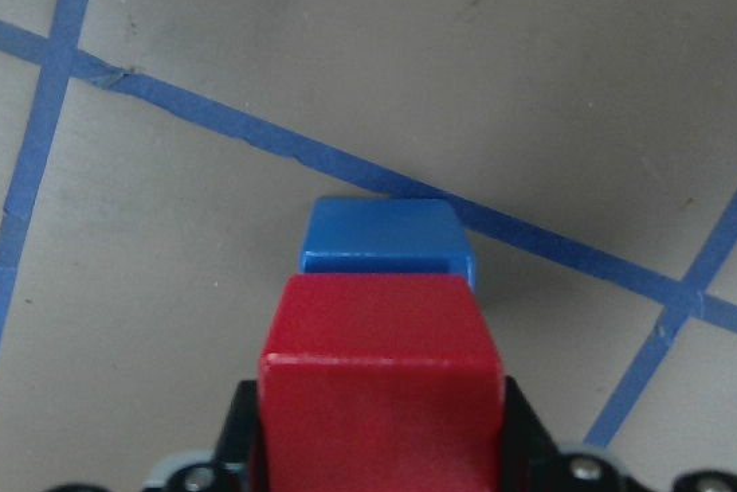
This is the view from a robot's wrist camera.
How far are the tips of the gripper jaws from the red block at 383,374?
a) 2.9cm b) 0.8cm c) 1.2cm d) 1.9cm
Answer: a
